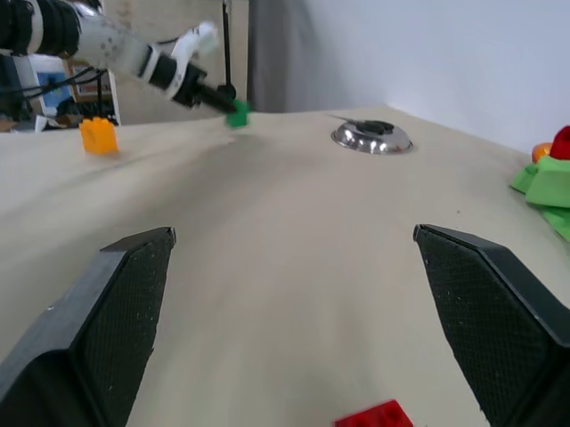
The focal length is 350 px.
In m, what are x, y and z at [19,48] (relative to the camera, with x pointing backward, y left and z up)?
(-0.358, 0.266, 0.164)

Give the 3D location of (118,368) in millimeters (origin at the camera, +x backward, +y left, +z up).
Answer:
(-66, 31, -30)

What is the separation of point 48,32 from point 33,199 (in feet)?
0.57

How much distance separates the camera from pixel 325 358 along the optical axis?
21.7 centimetres

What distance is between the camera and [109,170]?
446mm

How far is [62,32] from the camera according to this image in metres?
0.38

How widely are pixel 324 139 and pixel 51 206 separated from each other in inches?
16.95

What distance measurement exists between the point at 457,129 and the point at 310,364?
0.69 m

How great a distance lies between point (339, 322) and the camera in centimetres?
24.3

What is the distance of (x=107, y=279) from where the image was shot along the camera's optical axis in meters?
0.07

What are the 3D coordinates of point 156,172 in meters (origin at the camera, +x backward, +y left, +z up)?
(-0.452, 0.158, 0.049)

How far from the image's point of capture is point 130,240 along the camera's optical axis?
0.09 m

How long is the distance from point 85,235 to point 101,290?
297 millimetres

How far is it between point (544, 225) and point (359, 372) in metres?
0.31

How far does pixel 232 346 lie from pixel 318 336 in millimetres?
56

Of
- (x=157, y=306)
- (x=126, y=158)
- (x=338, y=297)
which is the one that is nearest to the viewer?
(x=157, y=306)

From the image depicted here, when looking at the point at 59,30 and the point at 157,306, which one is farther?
the point at 59,30

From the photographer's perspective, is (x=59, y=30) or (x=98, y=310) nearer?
(x=98, y=310)

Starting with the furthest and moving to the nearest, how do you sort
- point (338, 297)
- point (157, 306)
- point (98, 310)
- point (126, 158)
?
point (126, 158) > point (338, 297) > point (157, 306) > point (98, 310)

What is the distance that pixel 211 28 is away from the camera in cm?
53.2

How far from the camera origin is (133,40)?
1.453 ft

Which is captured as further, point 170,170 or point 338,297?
point 170,170

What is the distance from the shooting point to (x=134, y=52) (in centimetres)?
44.6
